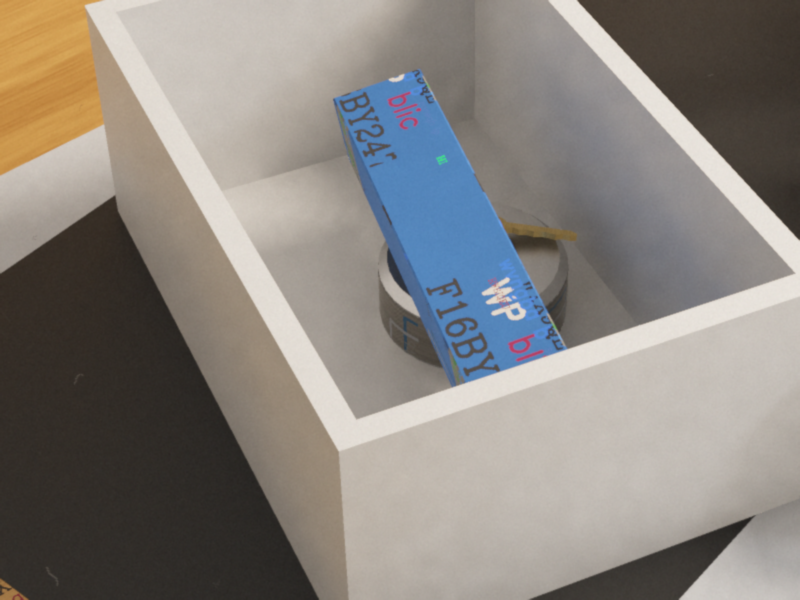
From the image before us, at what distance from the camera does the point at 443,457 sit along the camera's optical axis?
66.3 cm

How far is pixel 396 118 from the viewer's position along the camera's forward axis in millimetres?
830

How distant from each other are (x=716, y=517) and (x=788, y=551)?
32mm

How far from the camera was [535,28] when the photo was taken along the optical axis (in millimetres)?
859

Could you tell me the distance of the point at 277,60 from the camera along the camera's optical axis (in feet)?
2.924

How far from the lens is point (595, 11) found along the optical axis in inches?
40.98

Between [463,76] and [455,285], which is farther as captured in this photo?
[463,76]

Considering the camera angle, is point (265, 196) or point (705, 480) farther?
point (265, 196)

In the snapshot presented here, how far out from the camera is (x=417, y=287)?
2.510 feet

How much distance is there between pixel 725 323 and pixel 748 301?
0.046ft

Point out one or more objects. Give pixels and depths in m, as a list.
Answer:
- box (443, 232): 0.775 m

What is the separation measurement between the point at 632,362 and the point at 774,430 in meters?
0.095

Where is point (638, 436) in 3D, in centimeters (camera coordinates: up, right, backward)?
(-5.1, 8.9, -70.3)

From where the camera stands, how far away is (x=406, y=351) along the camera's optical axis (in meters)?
0.833

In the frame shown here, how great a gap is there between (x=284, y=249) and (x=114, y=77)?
0.123 m

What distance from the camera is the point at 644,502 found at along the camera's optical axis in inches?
28.78

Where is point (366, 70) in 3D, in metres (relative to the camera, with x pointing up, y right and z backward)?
(0.112, -0.016, -0.918)

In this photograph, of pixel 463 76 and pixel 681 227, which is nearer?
pixel 681 227
